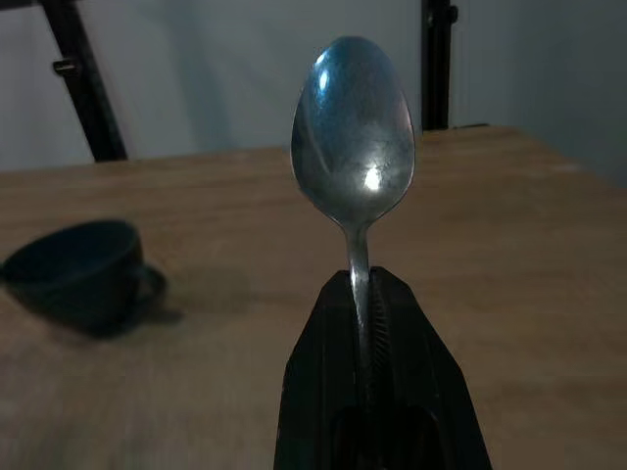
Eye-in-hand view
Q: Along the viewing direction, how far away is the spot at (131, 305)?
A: 29.1 cm
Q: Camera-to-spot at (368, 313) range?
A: 9.5 cm
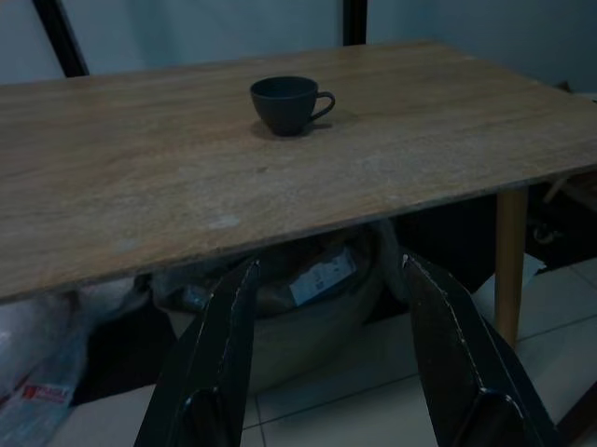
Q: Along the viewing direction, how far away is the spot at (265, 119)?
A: 46.1 cm
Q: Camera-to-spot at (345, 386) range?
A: 89.4 cm
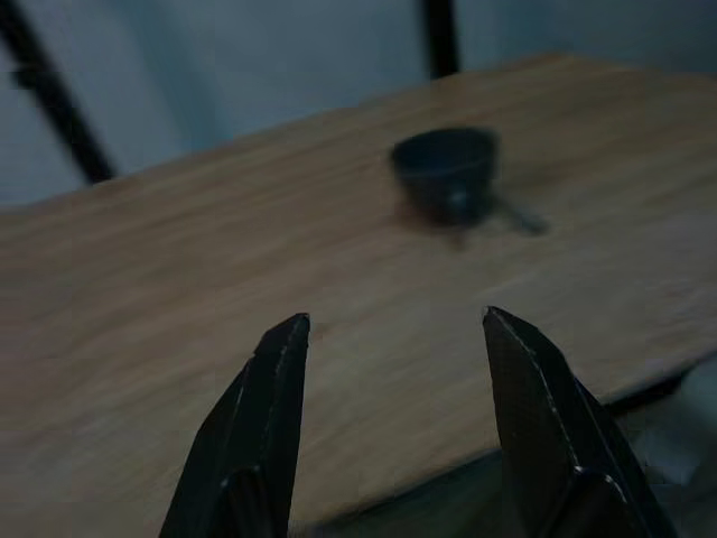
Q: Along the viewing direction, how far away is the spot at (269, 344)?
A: 9.1 cm
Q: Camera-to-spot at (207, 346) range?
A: 33.5 cm
